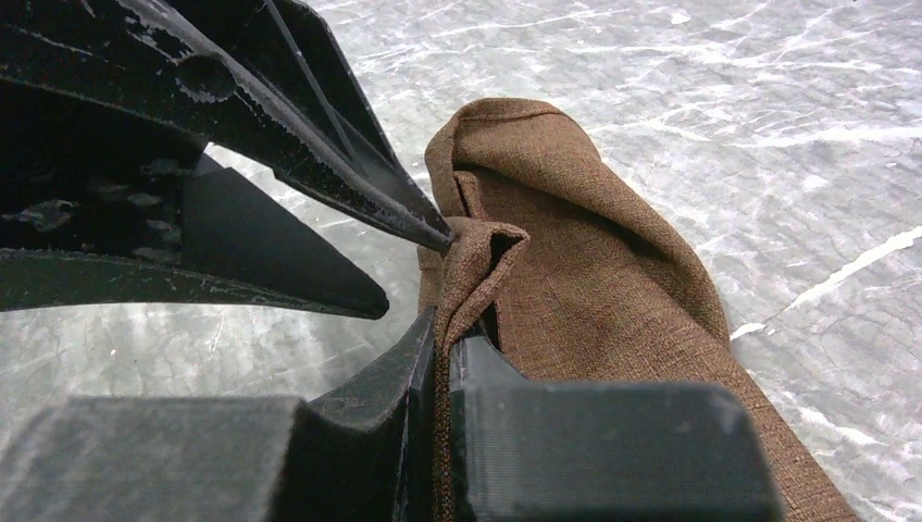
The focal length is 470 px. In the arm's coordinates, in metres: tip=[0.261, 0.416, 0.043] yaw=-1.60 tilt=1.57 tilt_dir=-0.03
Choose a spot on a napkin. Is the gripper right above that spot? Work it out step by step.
Napkin: at (609, 283)
Spot straight below the gripper: (451, 318)
Error right in the picture ≈ 0.052 m
Error up in the picture ≈ 0.017 m
Picture right, in the arm's axes = (cos(yaw), sin(yaw)) = (cos(-1.60), sin(-1.60)) = (-0.029, -1.000)
Picture up, in the arm's axes = (-sin(yaw), cos(yaw)) = (1.000, -0.029)
Move = error right × picture right + error up × picture up = 0.052 × (-0.029, -1.000) + 0.017 × (1.000, -0.029) = (0.015, -0.052) m
Target = tip + move = (0.261, 0.416) + (0.015, -0.052) = (0.276, 0.364) m
Length of the move = √(0.015² + (-0.052)²) = 0.054 m
Lined up (within 0.02 m)? 0.054 ≥ 0.02, so no
